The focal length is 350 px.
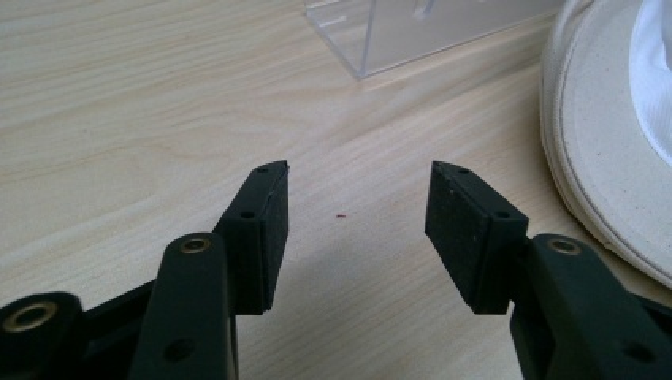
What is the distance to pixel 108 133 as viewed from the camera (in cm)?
15.7

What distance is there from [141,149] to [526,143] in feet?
0.609

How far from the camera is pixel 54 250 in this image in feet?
0.423

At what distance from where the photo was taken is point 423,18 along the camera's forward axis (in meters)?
0.216

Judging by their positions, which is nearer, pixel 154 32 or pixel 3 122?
pixel 3 122

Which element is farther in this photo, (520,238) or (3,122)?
(3,122)

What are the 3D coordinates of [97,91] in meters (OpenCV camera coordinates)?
(-0.119, -0.049, 0.170)

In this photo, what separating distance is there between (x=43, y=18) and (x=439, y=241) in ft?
0.799

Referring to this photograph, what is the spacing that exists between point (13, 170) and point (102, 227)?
0.050 meters

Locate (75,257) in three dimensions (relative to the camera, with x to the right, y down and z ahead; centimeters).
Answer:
(-9.8, 2.5, 12.8)

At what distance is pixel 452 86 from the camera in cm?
19.0

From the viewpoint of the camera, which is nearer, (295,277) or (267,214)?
(267,214)

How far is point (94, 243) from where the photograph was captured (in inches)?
5.17

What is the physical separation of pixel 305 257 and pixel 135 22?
173 mm

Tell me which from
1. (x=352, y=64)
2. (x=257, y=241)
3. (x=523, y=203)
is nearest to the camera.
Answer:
(x=257, y=241)

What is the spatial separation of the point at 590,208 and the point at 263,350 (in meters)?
0.144

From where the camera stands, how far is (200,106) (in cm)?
16.9

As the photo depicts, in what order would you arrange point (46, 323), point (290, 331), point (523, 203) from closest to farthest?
1. point (46, 323)
2. point (290, 331)
3. point (523, 203)

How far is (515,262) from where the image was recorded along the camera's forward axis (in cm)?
7.6

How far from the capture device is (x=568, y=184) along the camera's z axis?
15.4cm

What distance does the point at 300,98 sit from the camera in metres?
0.177

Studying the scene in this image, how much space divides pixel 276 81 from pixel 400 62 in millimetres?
70

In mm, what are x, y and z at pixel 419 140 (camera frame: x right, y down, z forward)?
(41, -25, 169)
